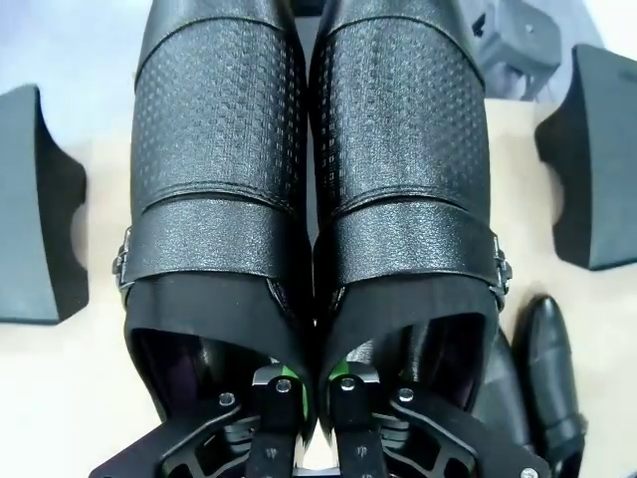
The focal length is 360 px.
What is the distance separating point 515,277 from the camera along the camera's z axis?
0.368 metres

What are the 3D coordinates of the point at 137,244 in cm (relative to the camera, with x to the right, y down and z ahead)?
(-5.5, 0.0, 10.2)

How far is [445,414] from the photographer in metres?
0.089

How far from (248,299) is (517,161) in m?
0.401

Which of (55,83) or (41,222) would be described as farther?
(55,83)

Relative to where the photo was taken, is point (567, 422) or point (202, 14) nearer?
point (202, 14)

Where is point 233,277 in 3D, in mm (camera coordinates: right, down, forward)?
(-23, 9, 98)

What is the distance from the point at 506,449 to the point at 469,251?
0.191 feet

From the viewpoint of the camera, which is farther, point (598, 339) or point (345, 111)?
point (598, 339)

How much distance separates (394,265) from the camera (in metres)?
0.098

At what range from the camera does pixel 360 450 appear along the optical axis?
0.077 meters

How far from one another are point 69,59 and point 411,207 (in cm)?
176.0

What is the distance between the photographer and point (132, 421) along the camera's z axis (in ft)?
1.131

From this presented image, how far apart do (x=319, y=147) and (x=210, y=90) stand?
0.043 m

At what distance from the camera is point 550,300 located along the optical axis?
332 millimetres

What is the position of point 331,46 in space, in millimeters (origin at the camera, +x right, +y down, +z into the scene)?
(6, -73, 119)

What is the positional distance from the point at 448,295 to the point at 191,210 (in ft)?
0.255

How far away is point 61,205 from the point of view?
1.034 ft

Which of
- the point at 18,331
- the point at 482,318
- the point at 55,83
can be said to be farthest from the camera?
the point at 55,83

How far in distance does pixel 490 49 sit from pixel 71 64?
1.675m

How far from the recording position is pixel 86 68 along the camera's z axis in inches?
46.25

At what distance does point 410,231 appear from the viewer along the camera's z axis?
10.1 centimetres

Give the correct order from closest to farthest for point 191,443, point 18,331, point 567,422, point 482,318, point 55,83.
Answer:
point 191,443 → point 482,318 → point 567,422 → point 18,331 → point 55,83
